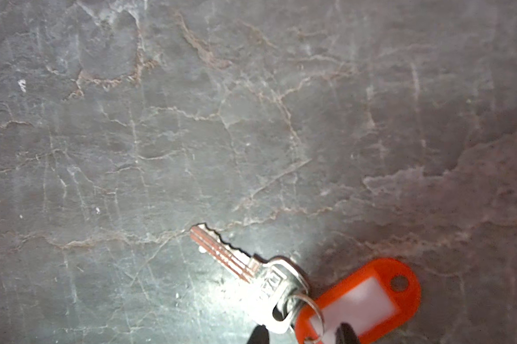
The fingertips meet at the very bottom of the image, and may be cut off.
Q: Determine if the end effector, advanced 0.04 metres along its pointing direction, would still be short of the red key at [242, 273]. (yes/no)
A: No
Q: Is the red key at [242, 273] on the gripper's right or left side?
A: left
